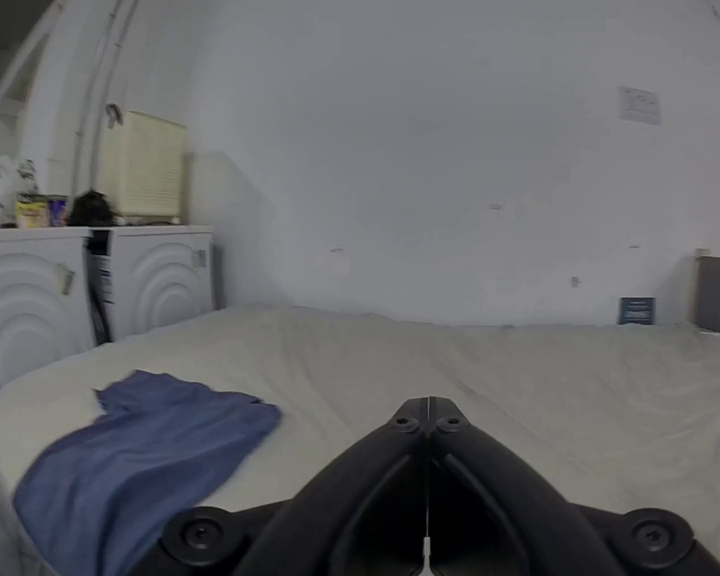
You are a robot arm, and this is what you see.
Judging from the image, how far is pixel (x=640, y=392) from pixel (x=216, y=279)? Answer in centimetres. Format: JSON
Answer: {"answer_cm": 174.5}
Measure how far pixel (x=367, y=115) and pixel (x=475, y=222) are from each other. Answer in centimetres. Format: JSON
Answer: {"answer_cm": 64.0}
distance camera pixel (x=475, y=222)
Answer in centimetres. Format: JSON
Answer: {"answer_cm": 117.7}
Could you work out the distance between pixel (x=407, y=23) and pixel (x=226, y=452)? Answer in centimetres. Format: JSON
Answer: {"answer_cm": 161.2}
Does pixel (x=407, y=23) or pixel (x=639, y=415) sit farther from the camera? Format: JSON
Answer: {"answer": "pixel (x=407, y=23)"}
